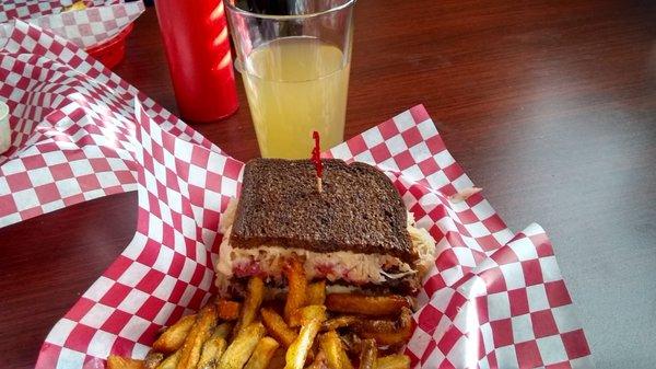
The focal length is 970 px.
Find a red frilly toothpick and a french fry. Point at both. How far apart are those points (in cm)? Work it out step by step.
Red frilly toothpick: pixel (317, 160), depth ≈ 67.5 cm
French fry: pixel (366, 303), depth ≈ 64.3 cm
Difference in the image plane ≈ 10.1 cm
Depth difference = 67.5 - 64.3 = 3.2 cm
Total distance = sqrt(difference in the image plane^2 + depth difference^2) = sqrt(10.1^2 + 3.2^2) = 10.6 cm
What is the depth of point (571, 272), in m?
0.678
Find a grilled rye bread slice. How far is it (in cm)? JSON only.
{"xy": [321, 214], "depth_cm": 67.6}
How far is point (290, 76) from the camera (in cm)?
75.0
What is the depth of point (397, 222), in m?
0.676
